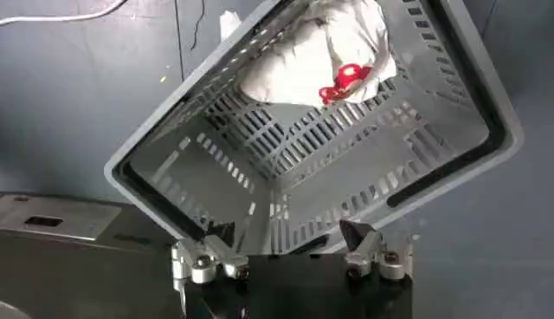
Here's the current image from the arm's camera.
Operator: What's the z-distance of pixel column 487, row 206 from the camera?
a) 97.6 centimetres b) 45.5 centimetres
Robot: b
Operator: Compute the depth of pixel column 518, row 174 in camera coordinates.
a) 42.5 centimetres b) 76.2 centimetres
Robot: a
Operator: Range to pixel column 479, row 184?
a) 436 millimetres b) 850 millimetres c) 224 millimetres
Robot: a
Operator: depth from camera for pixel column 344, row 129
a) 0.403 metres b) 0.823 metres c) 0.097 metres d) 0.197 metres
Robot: a
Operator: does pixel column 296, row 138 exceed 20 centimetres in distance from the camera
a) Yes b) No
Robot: a
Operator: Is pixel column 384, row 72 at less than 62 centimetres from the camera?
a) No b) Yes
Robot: b
